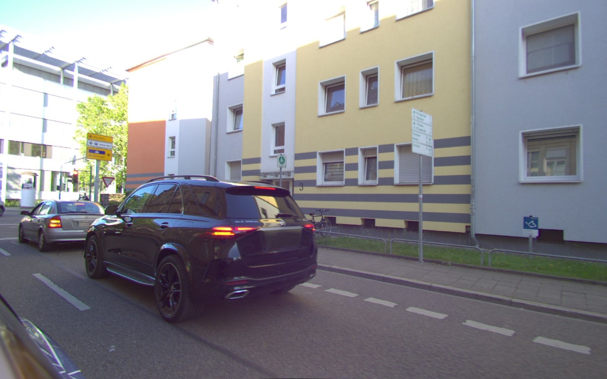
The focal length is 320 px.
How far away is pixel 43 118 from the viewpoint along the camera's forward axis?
47.0 meters

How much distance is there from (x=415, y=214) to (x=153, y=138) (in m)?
21.9

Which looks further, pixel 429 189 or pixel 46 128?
pixel 46 128

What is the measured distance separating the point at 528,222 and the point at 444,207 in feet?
7.22

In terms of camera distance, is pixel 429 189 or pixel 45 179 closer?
pixel 429 189

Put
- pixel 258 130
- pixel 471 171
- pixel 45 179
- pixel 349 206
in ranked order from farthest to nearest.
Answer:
pixel 45 179
pixel 258 130
pixel 349 206
pixel 471 171

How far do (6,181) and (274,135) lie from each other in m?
48.8

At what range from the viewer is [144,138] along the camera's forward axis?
25.8 m

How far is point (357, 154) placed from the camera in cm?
1151

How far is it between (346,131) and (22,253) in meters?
10.4

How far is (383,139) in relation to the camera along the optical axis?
10.9 m

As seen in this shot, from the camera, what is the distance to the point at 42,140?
4687 centimetres

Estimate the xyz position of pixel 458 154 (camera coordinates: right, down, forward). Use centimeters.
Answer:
(475, -97, 940)

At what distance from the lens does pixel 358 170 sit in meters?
11.4

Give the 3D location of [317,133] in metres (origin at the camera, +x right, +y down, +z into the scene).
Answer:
(0.75, -2.16, 12.65)

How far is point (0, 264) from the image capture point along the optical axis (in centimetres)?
701

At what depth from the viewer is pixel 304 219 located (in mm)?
4305

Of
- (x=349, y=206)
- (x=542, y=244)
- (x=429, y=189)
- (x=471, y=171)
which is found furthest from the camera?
(x=349, y=206)

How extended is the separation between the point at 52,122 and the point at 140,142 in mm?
33193

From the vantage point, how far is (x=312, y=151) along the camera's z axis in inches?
504

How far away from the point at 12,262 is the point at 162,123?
19.1 m

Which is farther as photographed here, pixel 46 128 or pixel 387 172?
pixel 46 128

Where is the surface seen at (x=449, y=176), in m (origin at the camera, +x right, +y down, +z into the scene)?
(4.54, -0.36, 9.52)
